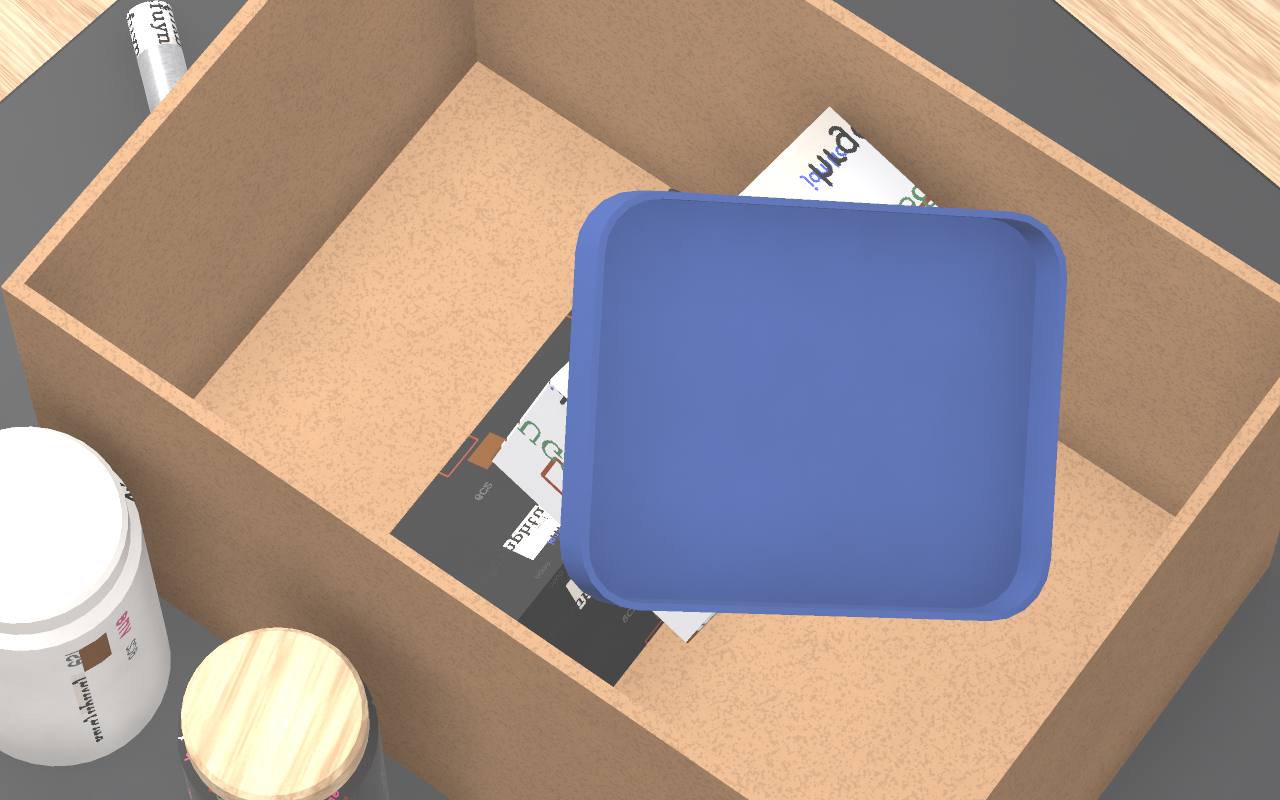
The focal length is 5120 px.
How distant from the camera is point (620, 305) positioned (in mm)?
1735

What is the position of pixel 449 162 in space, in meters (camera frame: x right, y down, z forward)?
(-0.075, -0.094, 2.026)

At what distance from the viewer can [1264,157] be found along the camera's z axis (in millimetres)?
2983

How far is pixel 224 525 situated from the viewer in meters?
1.822

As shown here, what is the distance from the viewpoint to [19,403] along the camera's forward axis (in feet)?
6.518

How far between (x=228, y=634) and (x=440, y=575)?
0.768ft

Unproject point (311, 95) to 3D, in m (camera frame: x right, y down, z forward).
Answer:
(-0.122, -0.113, 1.903)

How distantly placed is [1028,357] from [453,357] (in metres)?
0.293

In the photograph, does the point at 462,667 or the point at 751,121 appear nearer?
the point at 462,667

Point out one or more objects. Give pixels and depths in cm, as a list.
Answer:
- tray (812, 407): 176.0 cm

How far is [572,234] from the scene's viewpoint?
2013 mm

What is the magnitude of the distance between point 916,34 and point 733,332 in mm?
336

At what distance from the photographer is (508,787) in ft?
6.094

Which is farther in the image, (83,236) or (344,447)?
(344,447)

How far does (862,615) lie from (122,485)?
0.279m

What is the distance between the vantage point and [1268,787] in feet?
6.304

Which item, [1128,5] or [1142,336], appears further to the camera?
[1128,5]

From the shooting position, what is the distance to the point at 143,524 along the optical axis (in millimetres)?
1888
